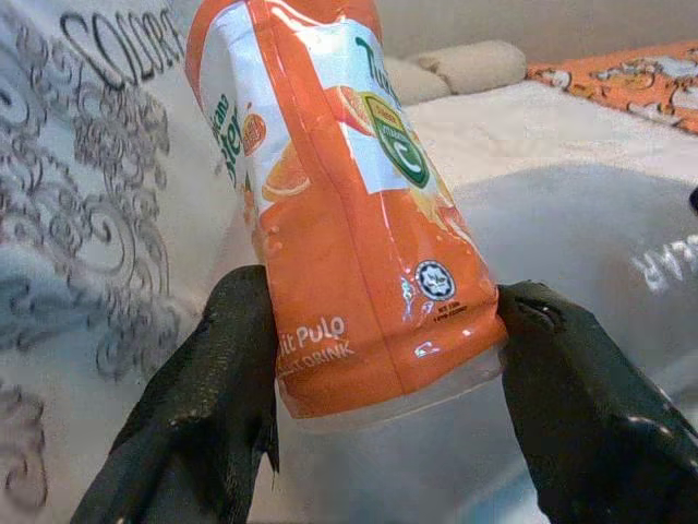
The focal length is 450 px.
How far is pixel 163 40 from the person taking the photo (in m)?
0.50

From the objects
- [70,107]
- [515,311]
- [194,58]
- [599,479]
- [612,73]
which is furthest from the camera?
[612,73]

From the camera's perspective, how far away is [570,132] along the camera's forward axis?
2.865 feet

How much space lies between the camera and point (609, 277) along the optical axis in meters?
0.27

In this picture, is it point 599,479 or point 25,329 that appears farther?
point 25,329

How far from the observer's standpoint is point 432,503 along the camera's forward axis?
0.727 feet

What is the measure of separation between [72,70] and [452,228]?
0.31 m

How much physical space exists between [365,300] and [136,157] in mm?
330

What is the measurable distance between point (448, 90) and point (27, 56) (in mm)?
1034

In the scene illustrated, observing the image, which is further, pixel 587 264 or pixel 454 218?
pixel 587 264

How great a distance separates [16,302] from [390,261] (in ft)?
0.58

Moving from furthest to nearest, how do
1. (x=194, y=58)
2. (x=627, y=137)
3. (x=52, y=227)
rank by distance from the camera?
(x=627, y=137) > (x=52, y=227) > (x=194, y=58)

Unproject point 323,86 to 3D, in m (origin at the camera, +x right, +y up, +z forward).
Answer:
(-0.007, 0.040, 0.102)

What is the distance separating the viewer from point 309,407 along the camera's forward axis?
0.273 feet

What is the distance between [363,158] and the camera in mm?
93

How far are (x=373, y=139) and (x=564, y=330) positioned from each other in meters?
0.06

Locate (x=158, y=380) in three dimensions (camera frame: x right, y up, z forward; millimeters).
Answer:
(-28, -17, 64)

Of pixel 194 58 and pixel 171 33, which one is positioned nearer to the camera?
pixel 194 58

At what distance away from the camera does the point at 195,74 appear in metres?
0.12

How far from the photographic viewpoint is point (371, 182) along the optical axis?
0.09 metres

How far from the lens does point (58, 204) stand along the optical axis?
23.9 cm

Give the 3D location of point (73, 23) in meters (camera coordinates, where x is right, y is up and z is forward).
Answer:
(-0.203, 0.173, 0.320)

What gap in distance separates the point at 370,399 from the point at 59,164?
10.16 inches
